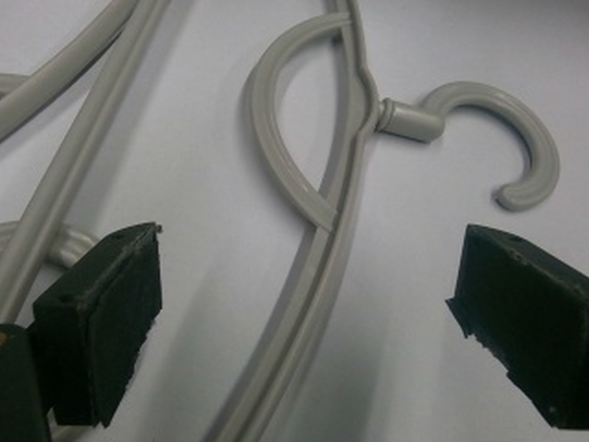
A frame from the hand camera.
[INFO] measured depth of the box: not found
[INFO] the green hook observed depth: not found
